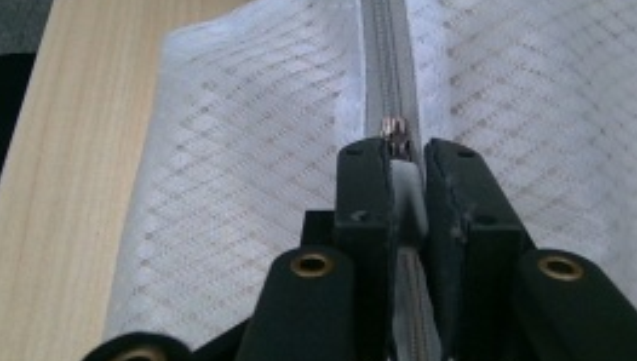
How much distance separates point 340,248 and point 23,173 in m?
0.143

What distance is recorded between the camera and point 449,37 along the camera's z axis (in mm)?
117

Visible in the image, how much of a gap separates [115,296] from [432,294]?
0.104 meters

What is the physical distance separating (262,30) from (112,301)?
0.287 feet

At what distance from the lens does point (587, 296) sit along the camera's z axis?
0.059 meters

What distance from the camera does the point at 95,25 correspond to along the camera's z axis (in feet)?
0.666

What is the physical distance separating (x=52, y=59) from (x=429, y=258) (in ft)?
0.561

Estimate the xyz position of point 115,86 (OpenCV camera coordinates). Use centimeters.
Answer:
(-7.2, -3.4, 18.9)

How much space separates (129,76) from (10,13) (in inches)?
43.83

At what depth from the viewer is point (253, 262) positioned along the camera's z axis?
0.474ft

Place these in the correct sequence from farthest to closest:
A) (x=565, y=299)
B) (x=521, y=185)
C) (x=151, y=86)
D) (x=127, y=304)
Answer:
1. (x=151, y=86)
2. (x=127, y=304)
3. (x=521, y=185)
4. (x=565, y=299)

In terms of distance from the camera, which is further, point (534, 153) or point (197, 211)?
point (197, 211)

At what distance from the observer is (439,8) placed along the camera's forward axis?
0.119 meters

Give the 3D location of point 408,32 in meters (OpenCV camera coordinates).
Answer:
(0.020, -0.033, 0.113)

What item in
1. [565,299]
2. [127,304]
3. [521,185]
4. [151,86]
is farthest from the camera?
[151,86]

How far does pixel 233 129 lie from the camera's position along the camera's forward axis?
14.4 centimetres

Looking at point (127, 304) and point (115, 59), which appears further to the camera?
point (115, 59)

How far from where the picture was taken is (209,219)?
0.503 ft

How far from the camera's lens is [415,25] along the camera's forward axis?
11.4cm

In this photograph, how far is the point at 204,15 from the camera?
201mm

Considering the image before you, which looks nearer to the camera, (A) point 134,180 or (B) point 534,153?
(B) point 534,153

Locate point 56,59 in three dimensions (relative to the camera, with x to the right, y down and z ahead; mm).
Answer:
(-96, -45, 197)

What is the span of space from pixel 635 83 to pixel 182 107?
0.465ft
